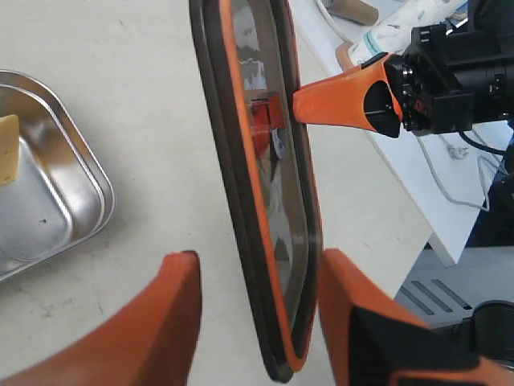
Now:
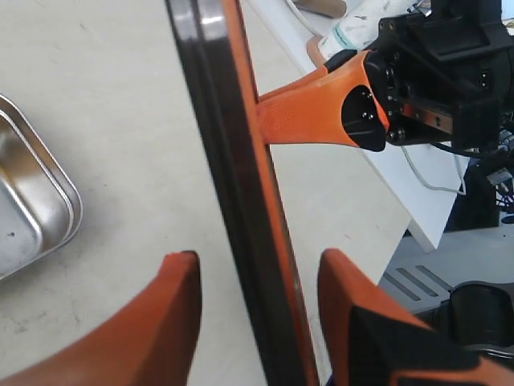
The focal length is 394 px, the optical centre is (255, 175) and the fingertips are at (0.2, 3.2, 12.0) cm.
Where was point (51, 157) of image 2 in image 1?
[87, 147]
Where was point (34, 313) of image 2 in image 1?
[60, 299]
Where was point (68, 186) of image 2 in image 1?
[101, 177]
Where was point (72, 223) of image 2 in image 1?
[103, 214]
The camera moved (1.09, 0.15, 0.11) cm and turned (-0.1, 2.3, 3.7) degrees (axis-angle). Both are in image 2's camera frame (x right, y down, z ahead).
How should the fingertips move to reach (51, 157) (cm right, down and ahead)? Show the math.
Match in image 1: (87, 147)
Lens distortion: small, but the parallax is too slight for a reliable depth
Estimated depth ≈ 32.0 cm
Right of the camera ≈ -16.4 cm
Down from the camera ≈ -1.4 cm
Offset = (right, down, depth) − fingertips = (-16.4, -1.4, 32.0) − (0.2, 3.2, 12.0) = (-16.6, -4.6, 20.0) cm
If I closed now, would that point be between the fingertips? no
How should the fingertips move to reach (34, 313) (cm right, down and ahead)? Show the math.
Match in image 1: (60, 299)
Lens distortion: small
Without the rotation = (60, 299) rotated by (0.1, -2.3, -3.7) degrees = (49, 314)
Parallax in x = 49 − 34 = 15 px
Pixels from centre = 49 − 255 = -206 px
Depth = (focal length × move right − pixels from centre × move ahead) / parallax = (394 × 1.09 − (-206) × 0.11) / 15 = (429.46 − (-22.66)) / 15 = 452.12 / 15 = 30.1 cm
Right of the camera ≈ -16.7 cm
Down from the camera ≈ 10.4 cm
Offset = (right, down, depth) − fingertips = (-16.7, 10.4, 30.1) − (0.2, 3.2, 12.0) = (-16.9, 7.2, 18.1) cm
If I closed now, would that point be between the fingertips? no
